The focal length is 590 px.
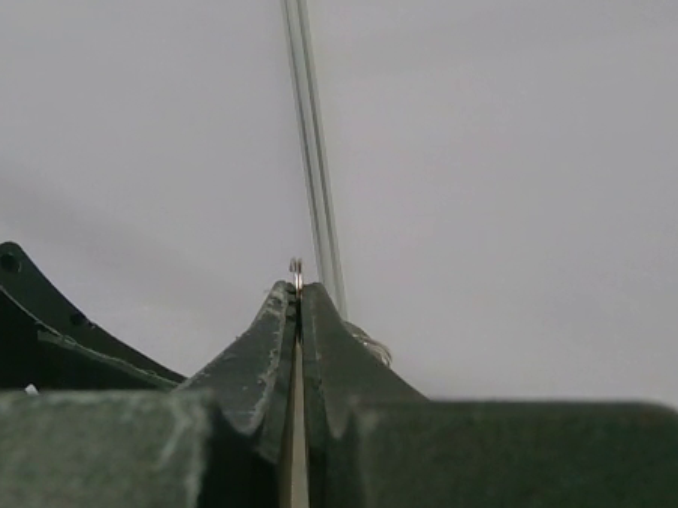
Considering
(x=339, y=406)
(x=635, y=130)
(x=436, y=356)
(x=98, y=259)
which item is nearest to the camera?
(x=339, y=406)

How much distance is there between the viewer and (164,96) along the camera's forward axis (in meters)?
0.774

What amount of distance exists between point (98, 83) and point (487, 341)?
0.620 m

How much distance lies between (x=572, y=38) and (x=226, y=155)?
0.482 m

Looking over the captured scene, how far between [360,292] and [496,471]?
95.5cm

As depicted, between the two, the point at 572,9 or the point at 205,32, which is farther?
the point at 205,32

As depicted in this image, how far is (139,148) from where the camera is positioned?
760mm

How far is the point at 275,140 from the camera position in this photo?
91.4cm

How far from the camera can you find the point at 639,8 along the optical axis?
0.589 meters

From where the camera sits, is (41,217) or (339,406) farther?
(41,217)

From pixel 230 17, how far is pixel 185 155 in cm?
21.5

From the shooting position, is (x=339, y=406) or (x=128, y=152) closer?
(x=339, y=406)

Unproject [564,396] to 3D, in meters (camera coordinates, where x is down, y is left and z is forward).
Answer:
(0.179, -0.284, 0.763)

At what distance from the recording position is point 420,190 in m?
0.842

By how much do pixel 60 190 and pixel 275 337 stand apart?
68.3 cm

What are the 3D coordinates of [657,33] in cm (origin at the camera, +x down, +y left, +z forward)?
(-21.9, -31.7, 58.5)

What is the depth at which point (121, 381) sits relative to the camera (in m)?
0.188

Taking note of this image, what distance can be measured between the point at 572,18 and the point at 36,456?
2.343ft

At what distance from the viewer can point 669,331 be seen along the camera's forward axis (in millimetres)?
654

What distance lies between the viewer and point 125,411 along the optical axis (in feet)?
0.111

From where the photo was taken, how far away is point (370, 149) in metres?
0.888

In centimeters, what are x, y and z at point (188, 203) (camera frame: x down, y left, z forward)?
(-7.2, 21.4, 82.1)

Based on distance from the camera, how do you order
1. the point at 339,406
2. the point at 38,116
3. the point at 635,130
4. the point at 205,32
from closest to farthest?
1. the point at 339,406
2. the point at 635,130
3. the point at 38,116
4. the point at 205,32
